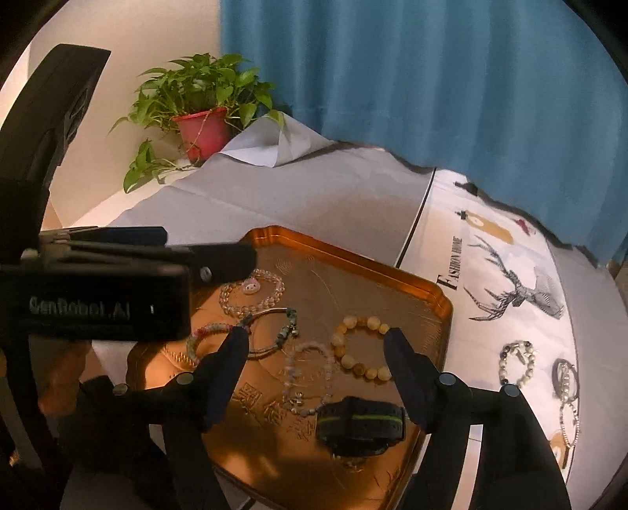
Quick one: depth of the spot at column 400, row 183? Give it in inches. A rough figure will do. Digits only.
19
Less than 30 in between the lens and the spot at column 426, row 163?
yep
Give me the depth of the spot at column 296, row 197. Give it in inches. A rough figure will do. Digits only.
16
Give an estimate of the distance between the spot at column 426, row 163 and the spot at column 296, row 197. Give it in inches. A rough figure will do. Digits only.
13
